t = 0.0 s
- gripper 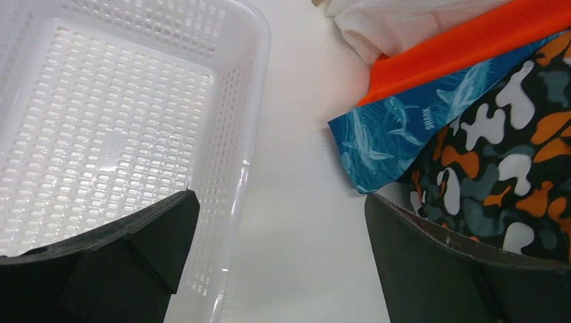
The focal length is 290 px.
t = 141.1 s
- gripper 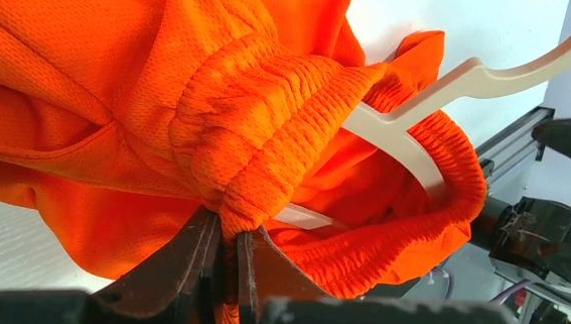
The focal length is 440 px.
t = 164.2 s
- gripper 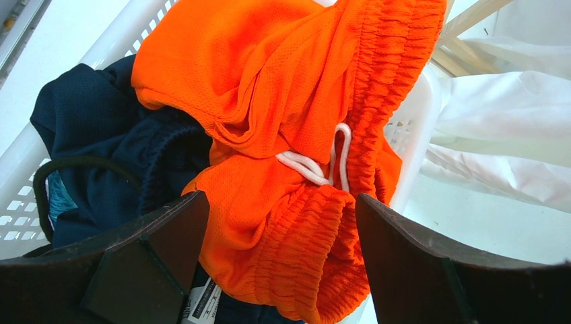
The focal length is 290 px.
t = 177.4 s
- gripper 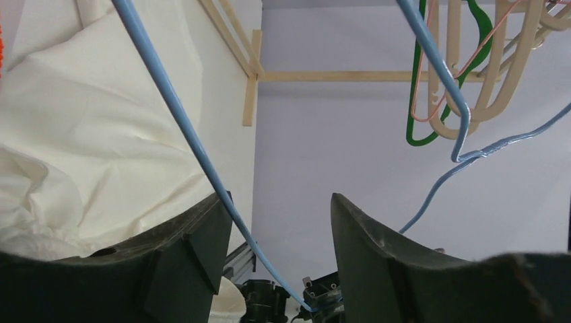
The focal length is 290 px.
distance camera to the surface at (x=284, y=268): 887 mm
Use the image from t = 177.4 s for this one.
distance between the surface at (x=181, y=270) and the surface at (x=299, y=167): 811 mm
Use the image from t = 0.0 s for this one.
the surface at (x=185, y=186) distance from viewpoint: 352 mm
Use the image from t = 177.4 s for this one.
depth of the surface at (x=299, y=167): 892 mm
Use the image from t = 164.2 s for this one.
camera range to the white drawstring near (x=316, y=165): 207 mm
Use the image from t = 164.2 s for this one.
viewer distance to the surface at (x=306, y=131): 199 mm
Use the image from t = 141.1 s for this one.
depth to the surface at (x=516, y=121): 667 mm
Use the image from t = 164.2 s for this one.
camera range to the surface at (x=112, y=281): 72 mm
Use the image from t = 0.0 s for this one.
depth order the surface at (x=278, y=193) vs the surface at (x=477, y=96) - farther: the surface at (x=278, y=193)
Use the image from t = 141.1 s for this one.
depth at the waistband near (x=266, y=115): 142 mm
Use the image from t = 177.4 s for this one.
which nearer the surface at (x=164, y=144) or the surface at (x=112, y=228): the surface at (x=112, y=228)
